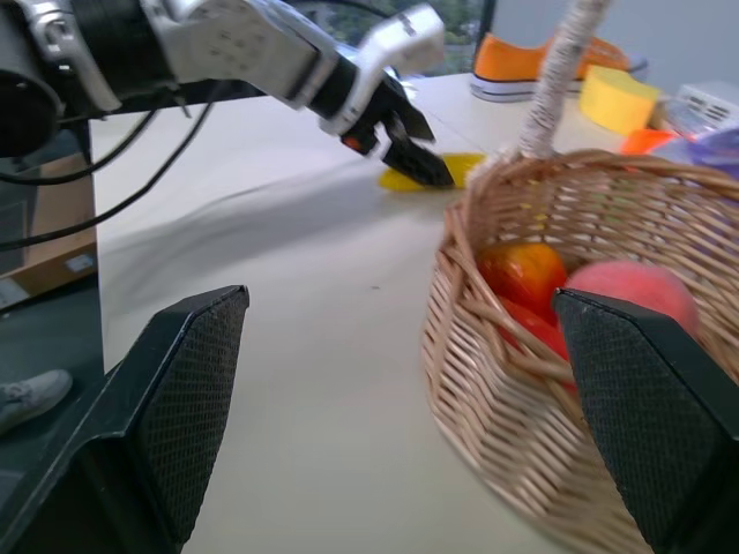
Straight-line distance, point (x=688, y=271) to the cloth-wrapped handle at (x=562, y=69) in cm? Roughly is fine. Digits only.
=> 16
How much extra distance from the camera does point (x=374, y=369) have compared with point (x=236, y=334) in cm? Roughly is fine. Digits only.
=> 17
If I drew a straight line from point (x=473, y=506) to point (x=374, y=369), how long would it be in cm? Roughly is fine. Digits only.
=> 9
